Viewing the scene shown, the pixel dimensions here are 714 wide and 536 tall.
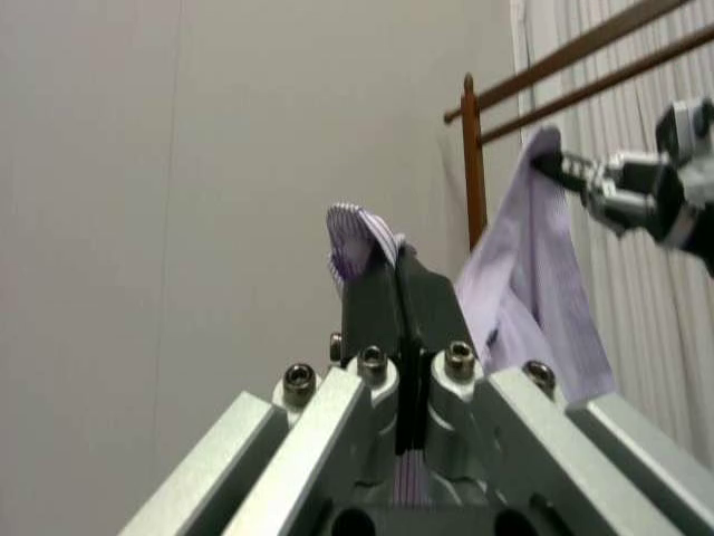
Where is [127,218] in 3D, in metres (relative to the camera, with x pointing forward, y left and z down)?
(0.549, 0.345, -0.058)

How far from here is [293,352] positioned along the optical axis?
70.0cm

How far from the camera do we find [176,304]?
0.577m

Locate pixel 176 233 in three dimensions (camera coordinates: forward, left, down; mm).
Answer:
(584, 286, -43)

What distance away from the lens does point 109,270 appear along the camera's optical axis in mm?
534

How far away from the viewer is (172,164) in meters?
0.590

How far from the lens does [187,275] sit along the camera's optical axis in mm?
589

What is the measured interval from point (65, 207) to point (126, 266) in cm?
9.7

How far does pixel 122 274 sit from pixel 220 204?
0.171 meters

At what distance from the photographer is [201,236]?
60.6 centimetres

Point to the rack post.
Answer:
(473, 168)

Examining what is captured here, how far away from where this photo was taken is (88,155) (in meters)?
0.525

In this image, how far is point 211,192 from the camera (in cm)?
62.2
